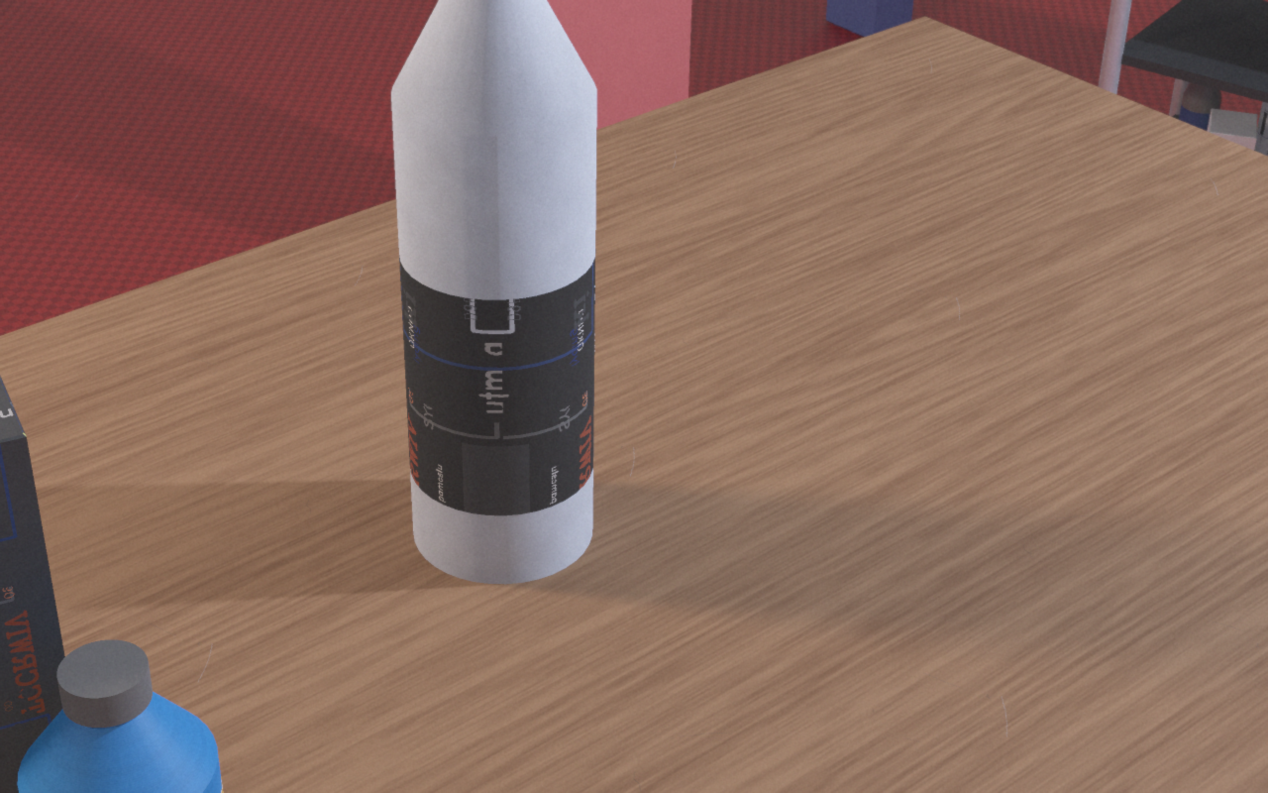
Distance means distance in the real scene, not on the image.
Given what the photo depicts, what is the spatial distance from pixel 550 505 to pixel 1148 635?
0.928 ft

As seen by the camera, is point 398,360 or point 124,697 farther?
point 398,360

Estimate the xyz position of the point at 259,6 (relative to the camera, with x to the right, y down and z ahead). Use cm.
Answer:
(-60.5, -62.9, 323.1)

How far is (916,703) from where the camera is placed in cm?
88.2

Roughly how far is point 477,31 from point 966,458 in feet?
1.226

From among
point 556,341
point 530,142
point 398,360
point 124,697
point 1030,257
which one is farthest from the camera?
point 1030,257

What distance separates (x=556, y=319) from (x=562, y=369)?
0.089 ft

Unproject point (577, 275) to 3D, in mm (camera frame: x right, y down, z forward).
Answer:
(-25, -53, 878)

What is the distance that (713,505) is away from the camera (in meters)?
1.004

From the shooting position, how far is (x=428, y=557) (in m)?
0.959

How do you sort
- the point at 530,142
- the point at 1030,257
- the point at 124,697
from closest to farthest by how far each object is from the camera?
1. the point at 124,697
2. the point at 530,142
3. the point at 1030,257

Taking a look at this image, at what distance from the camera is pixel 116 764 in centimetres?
67.0

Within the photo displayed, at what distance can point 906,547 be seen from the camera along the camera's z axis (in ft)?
3.205

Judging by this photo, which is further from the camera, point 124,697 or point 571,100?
point 571,100

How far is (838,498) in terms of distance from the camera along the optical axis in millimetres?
1011

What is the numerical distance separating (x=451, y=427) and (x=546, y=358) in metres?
0.057

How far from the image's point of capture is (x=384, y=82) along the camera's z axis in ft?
9.809

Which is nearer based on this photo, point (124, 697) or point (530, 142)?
point (124, 697)

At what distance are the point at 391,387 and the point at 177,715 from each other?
0.412 meters

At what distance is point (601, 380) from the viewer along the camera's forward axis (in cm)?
110.0

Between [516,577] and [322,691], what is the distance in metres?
0.113

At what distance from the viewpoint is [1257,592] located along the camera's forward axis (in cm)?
95.3

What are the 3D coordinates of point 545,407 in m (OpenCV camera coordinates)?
(-0.040, 0.005, 0.900)
